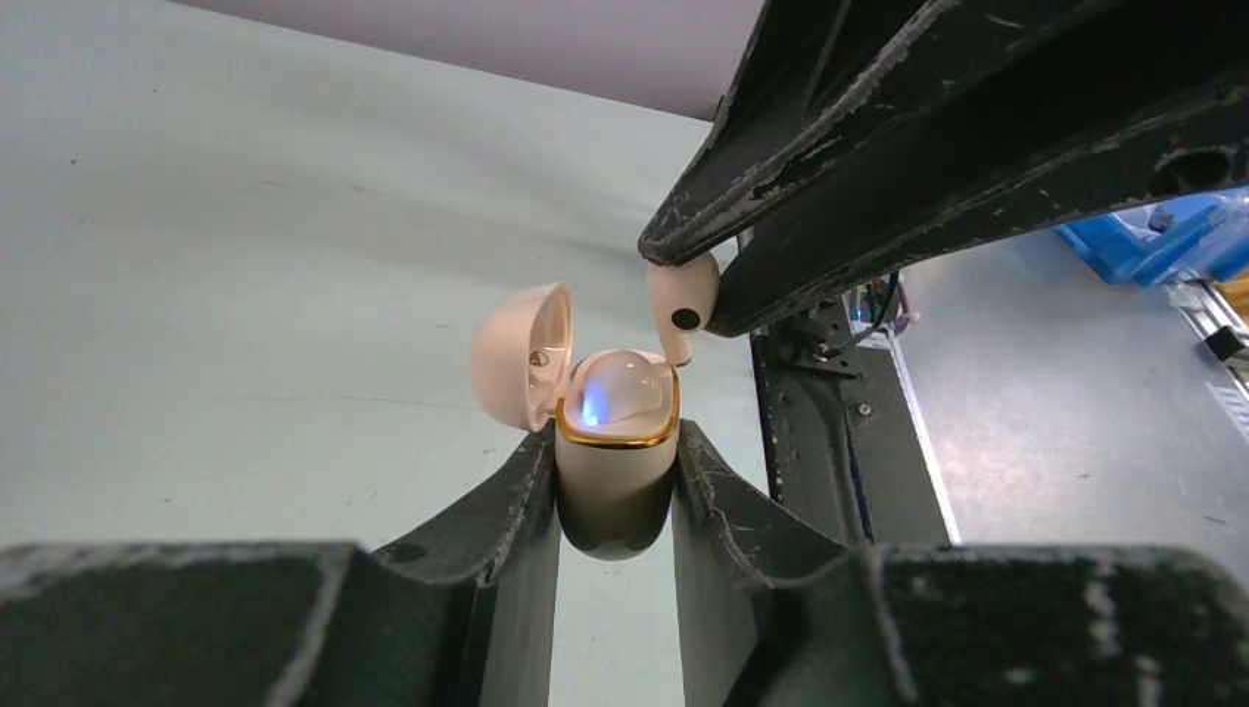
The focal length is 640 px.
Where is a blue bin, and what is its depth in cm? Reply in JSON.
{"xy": [1199, 249], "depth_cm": 65.6}
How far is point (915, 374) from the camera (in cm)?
51.9
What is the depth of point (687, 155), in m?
0.66
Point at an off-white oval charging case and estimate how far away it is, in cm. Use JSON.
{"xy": [613, 457], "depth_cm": 10.8}
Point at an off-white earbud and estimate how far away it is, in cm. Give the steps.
Position in the image: (682, 286)
Endpoints: (654, 318), (712, 304)
Size in the image = sqrt((712 - 654)^2 + (318 - 304)^2) = 60 px
Actual size ≈ 1.2 cm
Distance from the camera = focal length * actual size / size in the image = 640 * 1.2 / 60 = 12.8 cm
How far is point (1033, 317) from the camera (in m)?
0.61
